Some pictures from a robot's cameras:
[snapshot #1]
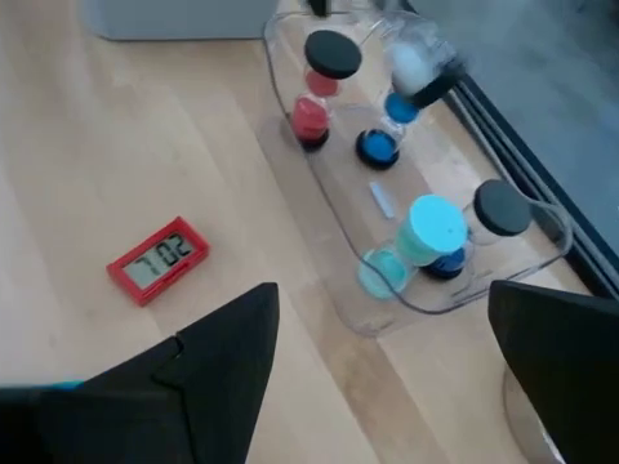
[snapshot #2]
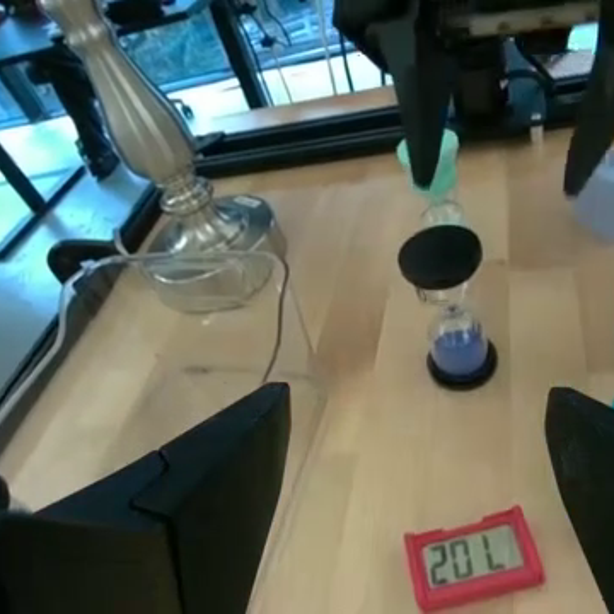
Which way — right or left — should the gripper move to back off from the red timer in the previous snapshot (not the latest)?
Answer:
right
